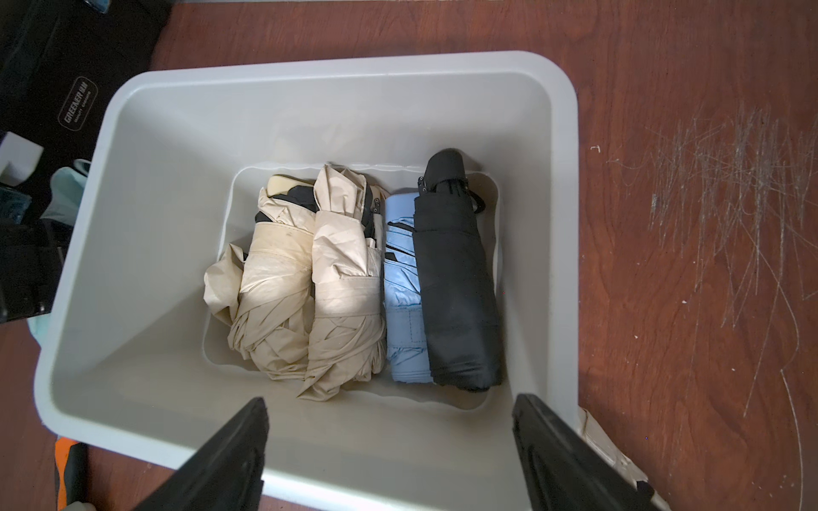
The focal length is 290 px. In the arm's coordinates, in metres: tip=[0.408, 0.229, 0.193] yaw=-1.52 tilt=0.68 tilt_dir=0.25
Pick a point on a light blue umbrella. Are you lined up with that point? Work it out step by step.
Light blue umbrella: pixel (401, 282)
Spot straight below the gripper: (425, 358)
Gap right in the picture: about -0.020 m
Gap up in the picture: about 0.056 m
Picture right, in the arm's axes = (cos(yaw), sin(yaw)) = (cos(-1.52), sin(-1.52)) = (0.051, -0.999)
Picture up, in the arm's axes = (-sin(yaw), cos(yaw)) = (0.999, 0.051)
Move = gap right * picture right + gap up * picture up = -0.020 * (0.051, -0.999) + 0.056 * (0.999, 0.051) = (0.055, 0.023) m
Target = tip + move = (0.408, 0.229) + (0.055, 0.023) = (0.463, 0.252) m
Distance to move = sqrt(0.055^2 + 0.023^2) = 0.060 m
Lined up (within 0.02 m)? 0.060 >= 0.02, so no
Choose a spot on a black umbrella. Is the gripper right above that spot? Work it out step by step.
Black umbrella: pixel (456, 282)
Spot straight below the gripper: (425, 358)
Gap right in the picture: about 0.025 m
Gap up in the picture: about 0.051 m
Picture right, in the arm's axes = (cos(yaw), sin(yaw)) = (cos(-1.52), sin(-1.52)) = (0.051, -0.999)
Picture up, in the arm's axes = (-sin(yaw), cos(yaw)) = (0.999, 0.051)
Move = gap right * picture right + gap up * picture up = 0.025 * (0.051, -0.999) + 0.051 * (0.999, 0.051) = (0.052, -0.022) m
Target = tip + move = (0.408, 0.229) + (0.052, -0.022) = (0.460, 0.207) m
Distance to move = sqrt(0.052^2 + (-0.022)^2) = 0.056 m
Lined up (within 0.02 m)? 0.056 >= 0.02, so no
